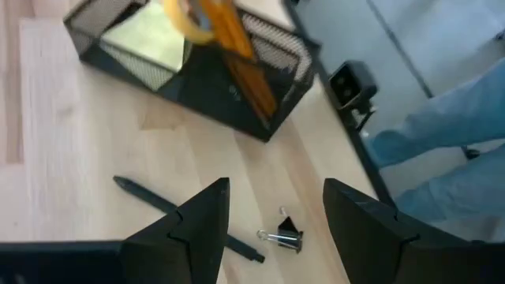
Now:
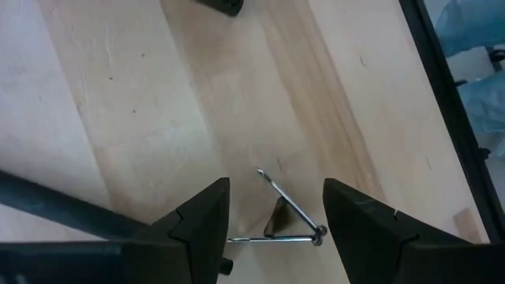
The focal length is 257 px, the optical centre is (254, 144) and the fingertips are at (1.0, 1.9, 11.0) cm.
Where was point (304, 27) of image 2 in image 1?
[299, 148]
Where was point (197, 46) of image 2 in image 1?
[249, 155]
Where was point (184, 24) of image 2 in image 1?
[244, 145]
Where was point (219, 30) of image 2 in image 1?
[259, 148]
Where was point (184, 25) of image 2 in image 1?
[244, 146]
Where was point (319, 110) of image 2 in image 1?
[306, 187]
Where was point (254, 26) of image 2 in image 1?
[275, 147]
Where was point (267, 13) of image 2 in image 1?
[281, 141]
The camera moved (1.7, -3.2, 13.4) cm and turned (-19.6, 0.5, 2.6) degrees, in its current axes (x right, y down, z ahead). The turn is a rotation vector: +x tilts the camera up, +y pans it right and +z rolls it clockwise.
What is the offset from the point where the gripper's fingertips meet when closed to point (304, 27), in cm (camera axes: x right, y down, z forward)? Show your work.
Match in image 1: (299, 148)
Lens distortion: small
Corrected for the turn = (299, 148) rotated by (19.6, -0.5, -2.6) degrees = (297, 55)
Shift in y = 55 - 27 = 28 px
Pixels from centre = 55 - 144 = -89 px
Depth = (focal length × move down - pixels from centre × move ahead) / shift = (257 × (-3.2) - (-89) × 13.4) / 28 = (-822.4 - (-1192.6)) / 28 = 370.2 / 28 = 13.2 cm
Right of the camera = (x - centre x) × depth / focal length = (304 - 254) × 13.2 / 257 = 2.6 cm
Down from the camera = (y - centre y) × depth / focal length = (27 - 144) × 13.2 / 257 = -6.0 cm
From the fingertips = (right, down, depth) - fingertips = (2.6, -6.0, 13.2) - (1.0, 1.9, 11.0) = (1.6, -7.9, 2.2) cm
If I closed now, would that point be between the fingertips? no
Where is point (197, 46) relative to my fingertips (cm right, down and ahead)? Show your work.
Match in image 1: (249, 155)
Lens distortion: small
Corrected for the turn = (249, 155) rotated by (19.6, -0.5, -2.6) degrees = (245, 65)
Shift in x = 245 - 197 = 48 px
Pixels from centre = 245 - 254 = -9 px
Depth = (focal length × move right - pixels from centre × move ahead) / shift = (257 × 1.7 - (-9) × 13.4) / 48 = (436.9 - (-120.6)) / 48 = 557.5 / 48 = 11.6 cm
Right of the camera = (x - centre x) × depth / focal length = (197 - 254) × 11.6 / 257 = -2.6 cm
Down from the camera = (y - centre y) × depth / focal length = (46 - 144) × 11.6 / 257 = -4.4 cm
From the fingertips = (right, down, depth) - fingertips = (-2.6, -4.4, 11.6) - (1.0, 1.9, 11.0) = (-3.6, -6.3, 0.6) cm
If I closed now, would that point be between the fingertips? no
